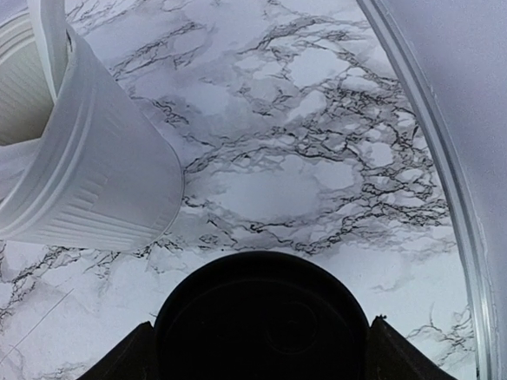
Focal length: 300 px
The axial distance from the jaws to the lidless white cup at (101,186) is five centimetres.
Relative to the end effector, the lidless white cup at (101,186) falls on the left.
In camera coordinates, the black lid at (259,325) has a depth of ten centimetres.
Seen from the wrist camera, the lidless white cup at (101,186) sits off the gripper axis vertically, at four centimetres up.
